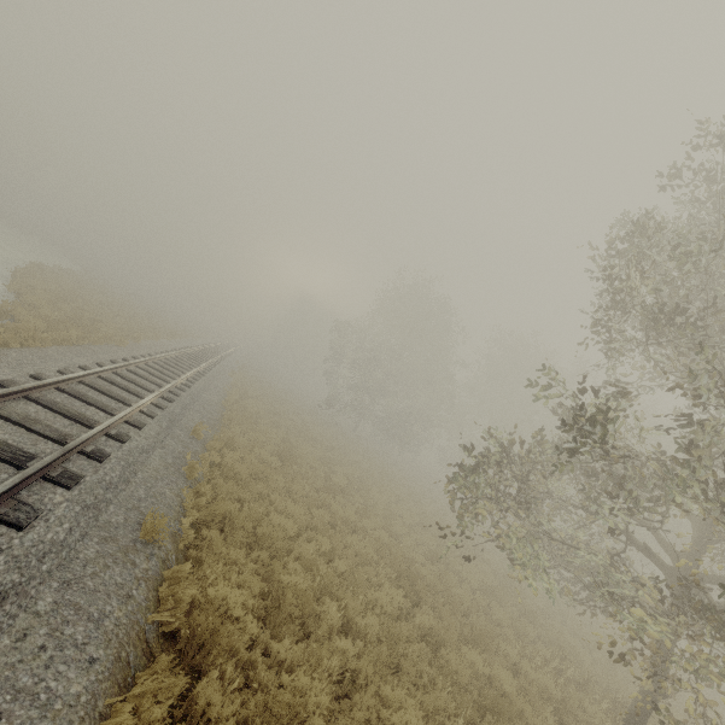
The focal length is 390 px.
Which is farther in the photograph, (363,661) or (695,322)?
(695,322)

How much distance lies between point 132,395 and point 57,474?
597cm

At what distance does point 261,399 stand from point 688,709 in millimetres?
22656

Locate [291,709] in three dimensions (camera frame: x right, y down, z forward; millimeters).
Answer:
(-834, 4084, 4524)

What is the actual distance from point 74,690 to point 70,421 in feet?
18.3

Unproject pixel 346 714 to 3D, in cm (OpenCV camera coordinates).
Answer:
(-20, 464, 506)

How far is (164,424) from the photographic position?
34.7ft

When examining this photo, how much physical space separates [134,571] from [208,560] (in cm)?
172

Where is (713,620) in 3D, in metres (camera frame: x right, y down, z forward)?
(5.96, 4.39, 6.51)

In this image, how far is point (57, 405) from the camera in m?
7.78

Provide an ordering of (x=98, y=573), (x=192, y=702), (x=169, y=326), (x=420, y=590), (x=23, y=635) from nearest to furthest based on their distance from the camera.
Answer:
(x=23, y=635)
(x=192, y=702)
(x=98, y=573)
(x=420, y=590)
(x=169, y=326)

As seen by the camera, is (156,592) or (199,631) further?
(156,592)

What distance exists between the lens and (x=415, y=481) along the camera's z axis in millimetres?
30718

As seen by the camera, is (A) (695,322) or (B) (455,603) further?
(B) (455,603)

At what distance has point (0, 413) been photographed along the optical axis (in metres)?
6.39

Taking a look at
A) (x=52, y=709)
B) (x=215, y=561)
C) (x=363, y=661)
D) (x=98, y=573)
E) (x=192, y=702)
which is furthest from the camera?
(x=215, y=561)

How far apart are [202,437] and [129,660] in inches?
297

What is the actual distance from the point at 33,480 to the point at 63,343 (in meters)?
10.1

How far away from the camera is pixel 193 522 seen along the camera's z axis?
25.2ft

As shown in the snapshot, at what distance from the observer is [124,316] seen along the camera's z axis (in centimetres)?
2681

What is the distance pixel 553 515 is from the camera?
49.9 ft
